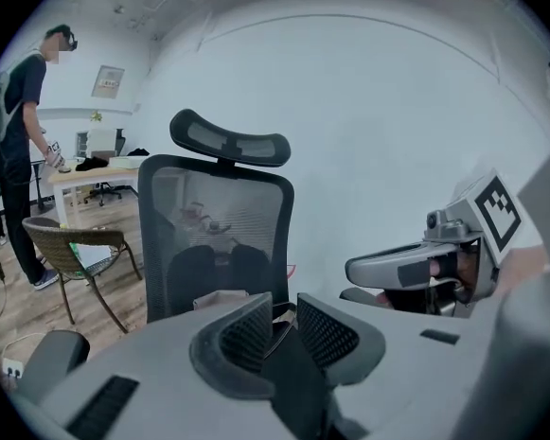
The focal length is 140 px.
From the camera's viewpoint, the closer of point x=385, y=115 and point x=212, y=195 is point x=212, y=195.
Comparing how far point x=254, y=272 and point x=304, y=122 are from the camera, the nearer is point x=254, y=272.
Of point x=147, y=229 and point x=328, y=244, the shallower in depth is point x=147, y=229.
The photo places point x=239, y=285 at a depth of 0.405 m.
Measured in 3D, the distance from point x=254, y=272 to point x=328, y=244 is 0.484 m.
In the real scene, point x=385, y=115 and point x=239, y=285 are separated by 0.952 m, point to point.
